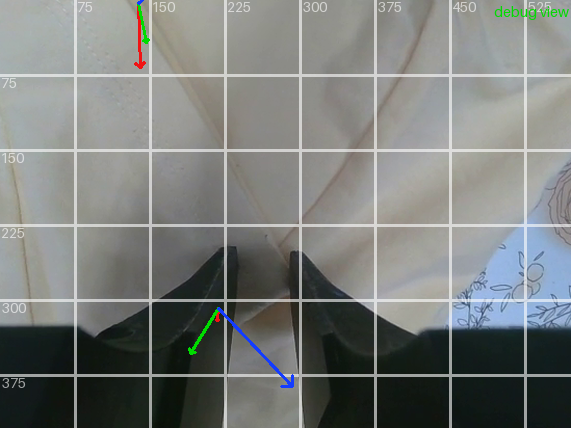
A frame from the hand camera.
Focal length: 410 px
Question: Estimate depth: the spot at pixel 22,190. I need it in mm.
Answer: 132 millimetres

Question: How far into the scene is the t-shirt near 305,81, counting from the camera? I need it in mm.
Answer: 139 millimetres

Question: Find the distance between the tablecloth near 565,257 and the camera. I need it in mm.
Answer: 182 millimetres

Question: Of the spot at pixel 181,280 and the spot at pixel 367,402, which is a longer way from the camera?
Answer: the spot at pixel 181,280

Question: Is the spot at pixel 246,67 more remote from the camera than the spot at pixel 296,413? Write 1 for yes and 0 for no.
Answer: 0

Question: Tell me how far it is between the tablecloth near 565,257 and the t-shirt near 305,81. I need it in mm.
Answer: 138 millimetres

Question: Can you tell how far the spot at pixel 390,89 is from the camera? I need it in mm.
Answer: 138 millimetres

